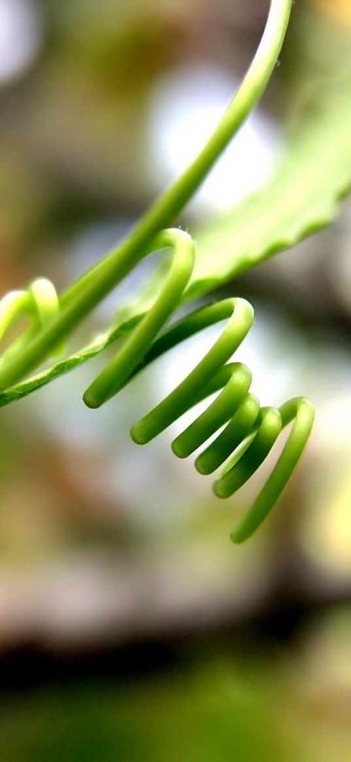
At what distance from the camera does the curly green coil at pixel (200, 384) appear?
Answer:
10.0 cm.
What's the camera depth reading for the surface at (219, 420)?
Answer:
10.2 cm.
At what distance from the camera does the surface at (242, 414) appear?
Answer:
10.2 cm.
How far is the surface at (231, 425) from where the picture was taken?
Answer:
10.2 cm.
